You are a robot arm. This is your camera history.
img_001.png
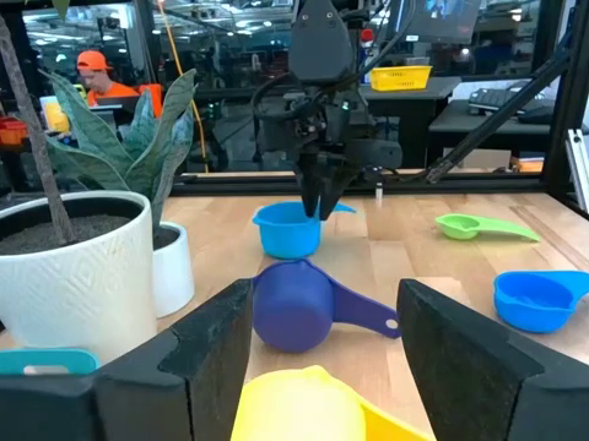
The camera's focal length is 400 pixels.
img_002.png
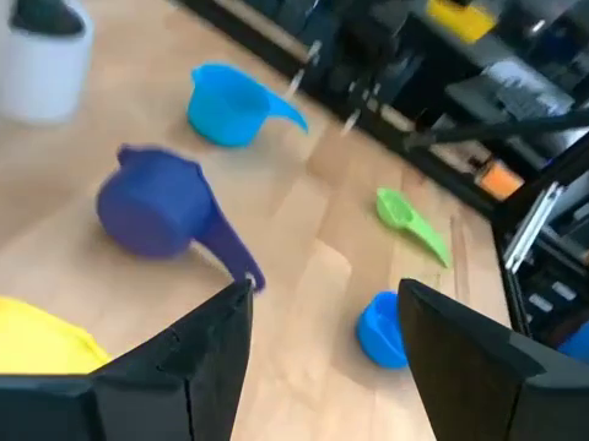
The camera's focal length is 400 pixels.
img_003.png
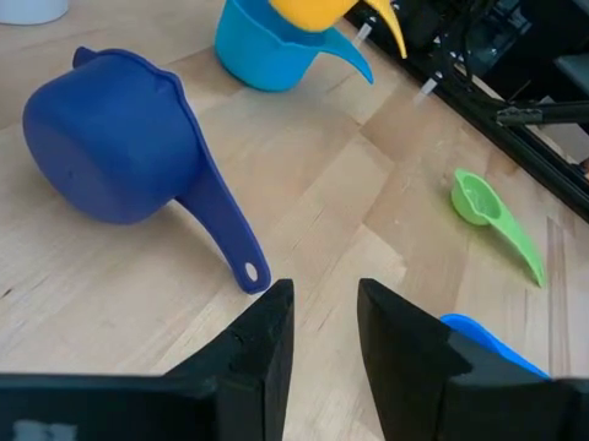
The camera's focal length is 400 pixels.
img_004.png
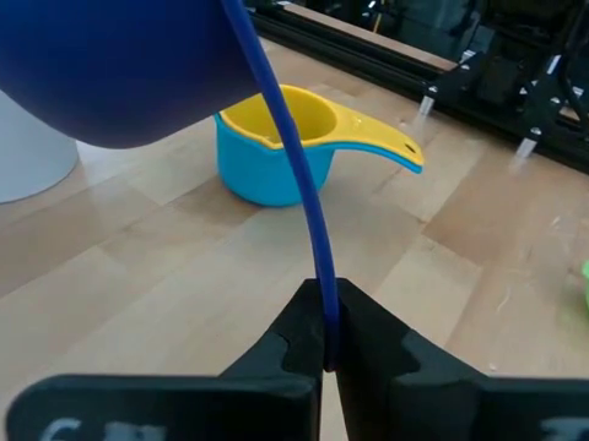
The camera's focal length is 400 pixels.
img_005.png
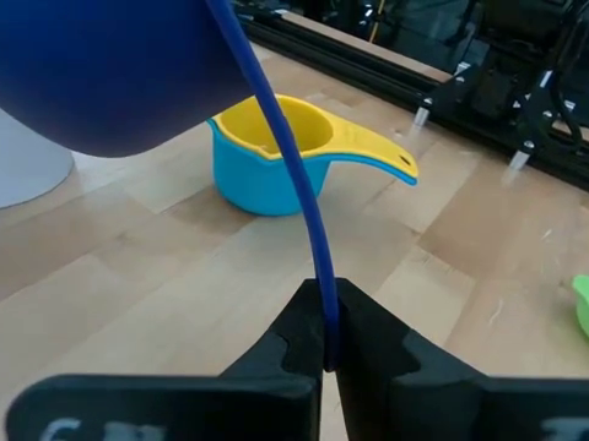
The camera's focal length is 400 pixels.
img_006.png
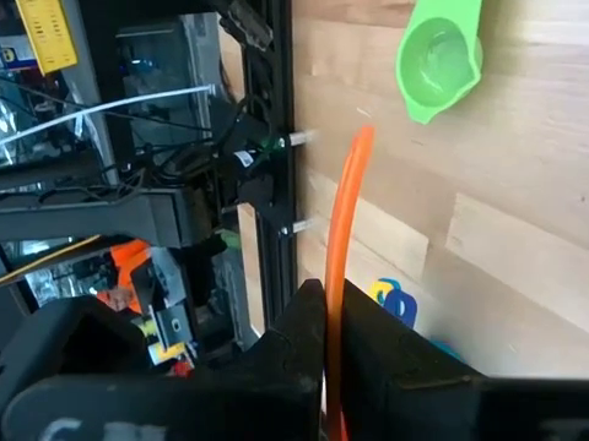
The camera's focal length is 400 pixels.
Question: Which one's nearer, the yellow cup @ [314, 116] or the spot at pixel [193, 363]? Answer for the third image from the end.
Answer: Closer: the spot at pixel [193, 363]

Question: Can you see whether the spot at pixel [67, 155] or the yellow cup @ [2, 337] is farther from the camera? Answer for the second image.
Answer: I think the spot at pixel [67, 155].

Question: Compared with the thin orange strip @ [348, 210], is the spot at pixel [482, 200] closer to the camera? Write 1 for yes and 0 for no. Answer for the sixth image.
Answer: 0

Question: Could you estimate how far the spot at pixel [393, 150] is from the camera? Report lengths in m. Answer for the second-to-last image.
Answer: 0.278 meters, roughly.

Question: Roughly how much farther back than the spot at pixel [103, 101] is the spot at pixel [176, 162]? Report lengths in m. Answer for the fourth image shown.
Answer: By about 0.218 meters.

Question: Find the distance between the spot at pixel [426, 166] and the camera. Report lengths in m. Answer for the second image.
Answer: Close to 0.667 meters.

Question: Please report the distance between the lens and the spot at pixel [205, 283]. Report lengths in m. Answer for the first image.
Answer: It's roughly 0.473 meters from the lens.

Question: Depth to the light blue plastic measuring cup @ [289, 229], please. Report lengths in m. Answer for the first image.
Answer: The camera is 0.500 meters from the light blue plastic measuring cup @ [289, 229].

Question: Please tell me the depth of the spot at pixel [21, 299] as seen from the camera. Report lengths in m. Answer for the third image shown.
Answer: Maybe 0.164 meters.

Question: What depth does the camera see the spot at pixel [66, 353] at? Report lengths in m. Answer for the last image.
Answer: That's 0.136 meters.

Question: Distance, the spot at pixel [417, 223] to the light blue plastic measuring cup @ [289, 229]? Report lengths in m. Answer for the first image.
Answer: Roughly 0.230 meters in a straight line.

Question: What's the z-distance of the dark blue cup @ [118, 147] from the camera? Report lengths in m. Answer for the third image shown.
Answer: It's roughly 0.159 meters from the lens.

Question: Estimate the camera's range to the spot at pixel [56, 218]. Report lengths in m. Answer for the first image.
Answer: Approximately 0.290 meters.

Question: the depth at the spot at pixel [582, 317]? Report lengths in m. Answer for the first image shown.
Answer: Depth: 0.387 meters.

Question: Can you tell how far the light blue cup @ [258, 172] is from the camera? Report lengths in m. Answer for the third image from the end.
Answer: 0.255 meters or so.

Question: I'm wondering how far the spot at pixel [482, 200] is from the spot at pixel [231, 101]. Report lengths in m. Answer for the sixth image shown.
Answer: Best guess: 0.372 meters.

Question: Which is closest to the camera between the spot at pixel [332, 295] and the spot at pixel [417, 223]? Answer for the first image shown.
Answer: The closer one is the spot at pixel [332, 295].

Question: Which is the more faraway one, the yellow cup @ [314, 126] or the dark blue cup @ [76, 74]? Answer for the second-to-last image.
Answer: The yellow cup, by depth.

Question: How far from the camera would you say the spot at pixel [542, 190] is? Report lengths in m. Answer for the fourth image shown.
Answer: The depth is 0.353 meters.

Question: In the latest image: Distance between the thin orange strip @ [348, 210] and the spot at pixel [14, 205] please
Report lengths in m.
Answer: I get 0.414 meters.

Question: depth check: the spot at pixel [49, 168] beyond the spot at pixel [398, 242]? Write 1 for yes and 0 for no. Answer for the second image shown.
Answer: 0

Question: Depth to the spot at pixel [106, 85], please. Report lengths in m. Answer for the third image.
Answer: The depth is 0.163 meters.

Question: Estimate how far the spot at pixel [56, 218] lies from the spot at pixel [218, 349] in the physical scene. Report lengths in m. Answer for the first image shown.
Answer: It comes to 0.275 meters.

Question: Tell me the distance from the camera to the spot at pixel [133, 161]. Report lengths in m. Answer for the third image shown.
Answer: The camera is 0.163 meters from the spot at pixel [133, 161].

